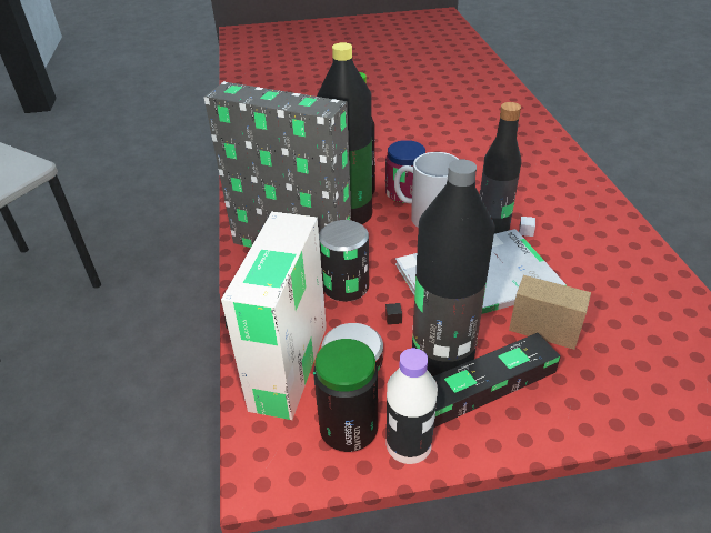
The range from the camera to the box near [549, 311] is 83.4 cm.
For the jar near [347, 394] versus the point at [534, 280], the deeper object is the point at [534, 280].
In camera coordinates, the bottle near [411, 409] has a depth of 65.7 cm.
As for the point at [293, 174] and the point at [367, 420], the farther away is the point at [293, 174].
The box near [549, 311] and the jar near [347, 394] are 33.3 cm apart.
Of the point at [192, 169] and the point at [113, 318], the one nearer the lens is the point at [113, 318].
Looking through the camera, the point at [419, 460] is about 72.8 cm away.
